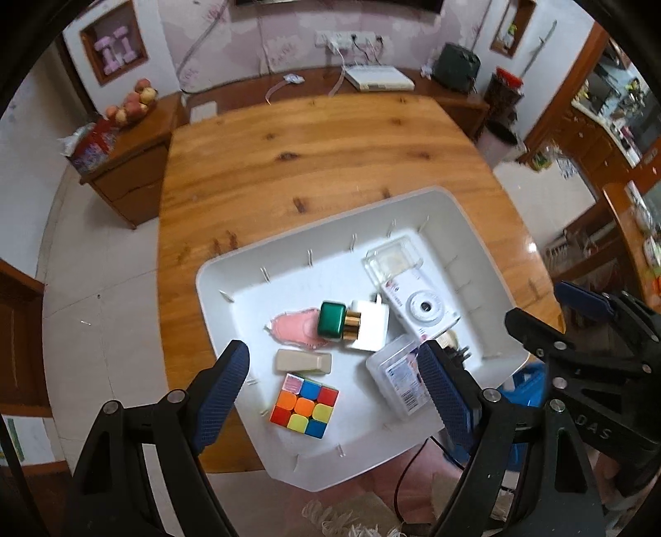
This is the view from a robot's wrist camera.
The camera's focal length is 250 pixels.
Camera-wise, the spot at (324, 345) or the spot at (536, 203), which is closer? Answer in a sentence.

Between the spot at (536, 203) and the spot at (324, 345), the nearer to the camera turns out to be the spot at (324, 345).

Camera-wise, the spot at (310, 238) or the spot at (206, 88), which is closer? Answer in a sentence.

Between the spot at (206, 88) and the spot at (310, 238), the nearer to the camera turns out to be the spot at (310, 238).

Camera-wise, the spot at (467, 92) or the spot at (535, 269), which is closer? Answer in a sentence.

Between the spot at (535, 269) and the spot at (467, 92), the nearer to the camera turns out to be the spot at (535, 269).

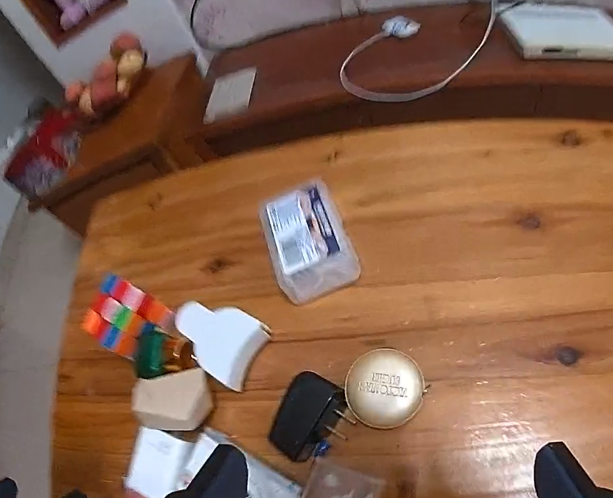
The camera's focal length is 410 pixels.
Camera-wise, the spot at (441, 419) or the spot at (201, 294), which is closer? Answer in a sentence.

Between the spot at (201, 294) and the spot at (441, 419), the nearer to the camera turns out to be the spot at (441, 419).

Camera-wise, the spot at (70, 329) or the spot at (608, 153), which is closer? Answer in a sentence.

Between the spot at (608, 153) and the spot at (70, 329), the nearer to the camera turns out to be the spot at (608, 153).

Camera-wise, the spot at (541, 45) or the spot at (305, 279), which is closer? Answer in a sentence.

Between the spot at (305, 279) and the spot at (541, 45), the nearer to the camera turns out to be the spot at (305, 279).

